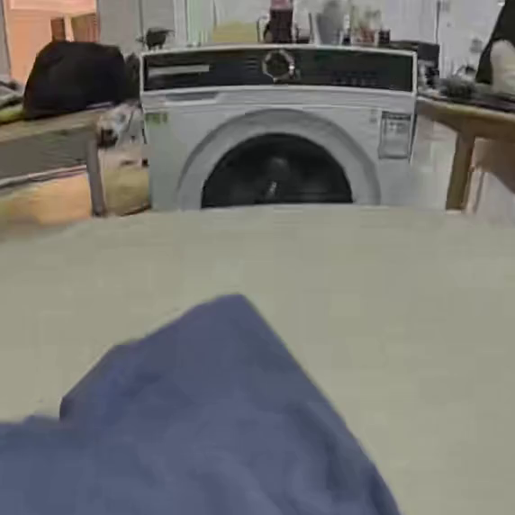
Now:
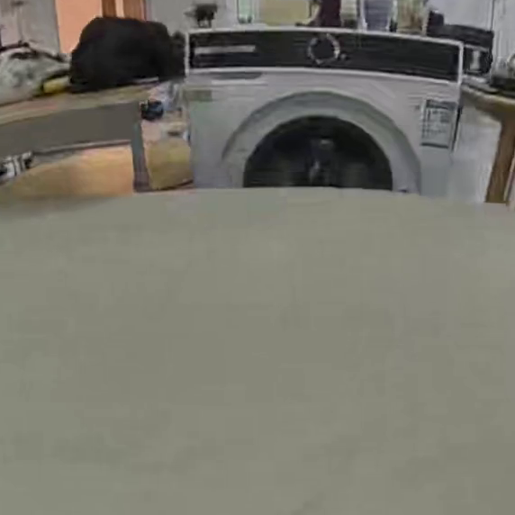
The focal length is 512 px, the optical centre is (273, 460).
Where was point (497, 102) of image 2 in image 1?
[452, 110]
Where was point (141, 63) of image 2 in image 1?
[96, 87]
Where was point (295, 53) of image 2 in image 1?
[250, 71]
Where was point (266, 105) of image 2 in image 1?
[223, 125]
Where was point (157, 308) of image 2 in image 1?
[125, 333]
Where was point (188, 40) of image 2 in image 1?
[142, 62]
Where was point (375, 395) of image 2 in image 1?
[363, 411]
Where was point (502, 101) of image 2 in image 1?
[457, 108]
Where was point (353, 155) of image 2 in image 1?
[310, 171]
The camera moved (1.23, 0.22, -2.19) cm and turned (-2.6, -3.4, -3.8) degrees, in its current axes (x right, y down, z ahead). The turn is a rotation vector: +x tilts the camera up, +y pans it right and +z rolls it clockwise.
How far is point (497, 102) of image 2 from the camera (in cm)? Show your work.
Match in image 1: (452, 110)
Lens distortion: too large to triangulate
Depth: about 82.6 cm
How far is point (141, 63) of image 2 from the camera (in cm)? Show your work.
Match in image 1: (96, 87)
Lens distortion: too large to triangulate
Depth: about 83.4 cm
